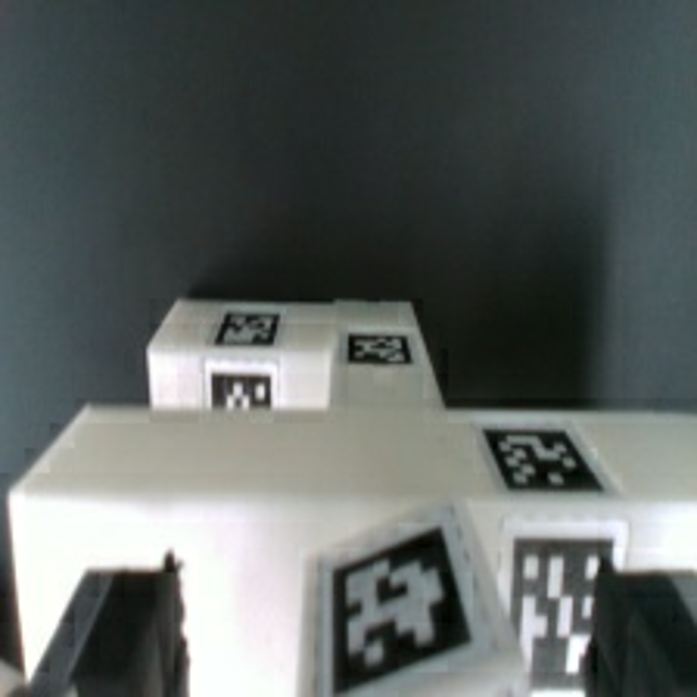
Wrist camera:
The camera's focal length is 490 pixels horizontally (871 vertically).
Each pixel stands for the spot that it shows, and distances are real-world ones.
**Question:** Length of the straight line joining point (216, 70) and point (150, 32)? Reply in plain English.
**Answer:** Approximately 0.024 m.

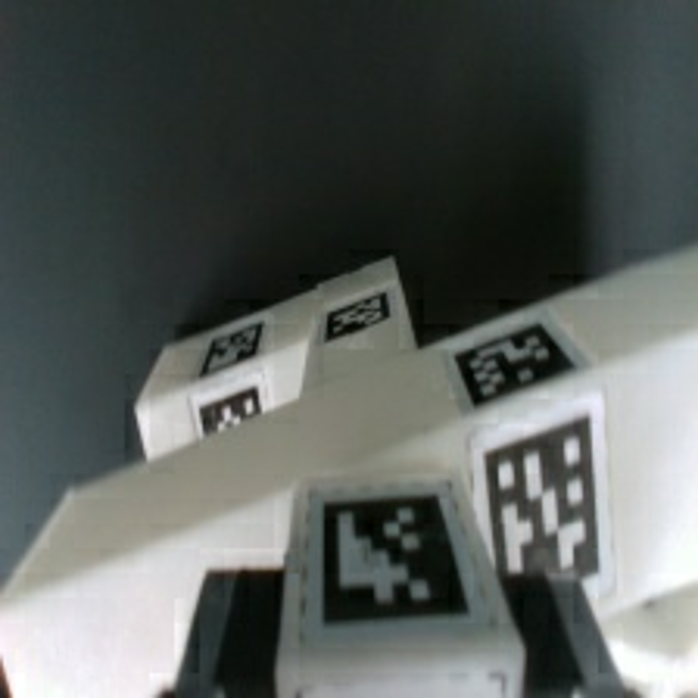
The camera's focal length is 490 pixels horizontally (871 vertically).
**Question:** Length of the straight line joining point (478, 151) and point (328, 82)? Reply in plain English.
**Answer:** Approximately 0.057 m.

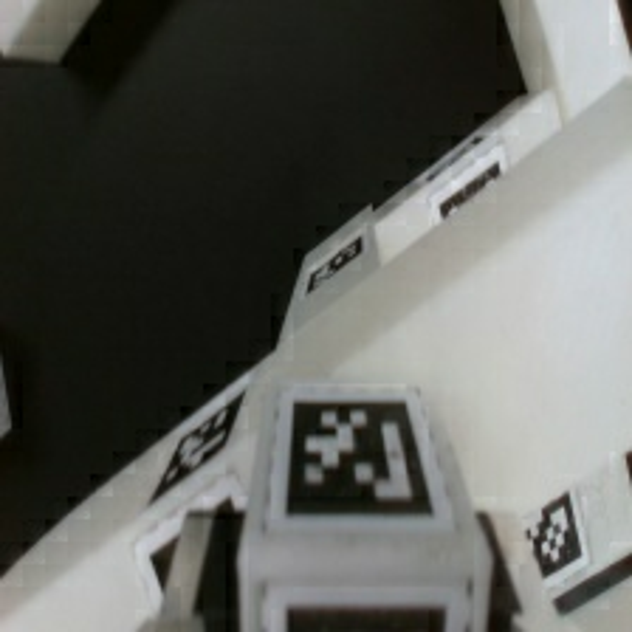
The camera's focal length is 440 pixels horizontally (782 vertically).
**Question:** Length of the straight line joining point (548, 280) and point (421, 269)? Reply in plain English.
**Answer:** Approximately 0.024 m.

